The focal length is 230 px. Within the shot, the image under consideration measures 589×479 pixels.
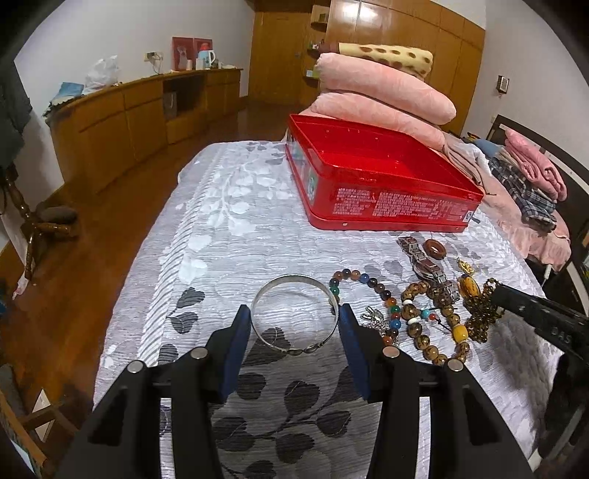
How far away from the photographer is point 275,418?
0.102 m

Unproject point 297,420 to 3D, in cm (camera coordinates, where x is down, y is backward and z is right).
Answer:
(9.6, -10.2, 0.1)

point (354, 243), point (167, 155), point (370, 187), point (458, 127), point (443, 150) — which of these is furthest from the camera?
point (458, 127)

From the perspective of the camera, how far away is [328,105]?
82.0 cm

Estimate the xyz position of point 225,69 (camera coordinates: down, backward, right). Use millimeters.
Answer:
(-1922, -1734, -738)

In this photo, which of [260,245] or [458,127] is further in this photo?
[458,127]

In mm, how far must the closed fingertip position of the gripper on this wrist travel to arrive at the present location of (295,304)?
30

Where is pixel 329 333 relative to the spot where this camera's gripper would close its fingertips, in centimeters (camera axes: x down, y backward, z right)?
(2.1, -1.6, 2.4)

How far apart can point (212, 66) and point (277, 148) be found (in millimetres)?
2218

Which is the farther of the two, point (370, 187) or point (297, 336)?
point (370, 187)

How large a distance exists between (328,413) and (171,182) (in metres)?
1.387

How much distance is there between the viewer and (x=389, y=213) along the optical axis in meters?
0.220

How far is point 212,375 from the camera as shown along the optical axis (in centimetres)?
6.5

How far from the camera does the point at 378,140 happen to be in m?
0.382

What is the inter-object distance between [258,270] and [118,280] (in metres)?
0.840

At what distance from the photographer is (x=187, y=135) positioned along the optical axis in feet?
5.258

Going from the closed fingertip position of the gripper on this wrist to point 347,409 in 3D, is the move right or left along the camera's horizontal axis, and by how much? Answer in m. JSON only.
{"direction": "right", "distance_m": 0.032}

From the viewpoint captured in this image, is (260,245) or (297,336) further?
(260,245)

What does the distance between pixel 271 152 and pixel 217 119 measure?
87.99 inches

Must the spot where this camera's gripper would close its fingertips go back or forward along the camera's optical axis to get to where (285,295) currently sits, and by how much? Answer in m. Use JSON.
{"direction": "forward", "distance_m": 0.034}

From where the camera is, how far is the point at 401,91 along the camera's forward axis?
2.254ft

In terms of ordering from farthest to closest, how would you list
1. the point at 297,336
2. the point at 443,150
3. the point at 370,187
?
the point at 443,150
the point at 370,187
the point at 297,336

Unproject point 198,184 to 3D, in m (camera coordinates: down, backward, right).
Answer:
(-0.085, -0.260, -0.123)

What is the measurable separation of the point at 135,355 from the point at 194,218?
0.144 metres

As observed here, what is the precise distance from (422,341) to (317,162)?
0.174 metres

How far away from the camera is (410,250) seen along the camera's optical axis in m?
0.213

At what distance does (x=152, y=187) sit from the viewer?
110.4 centimetres
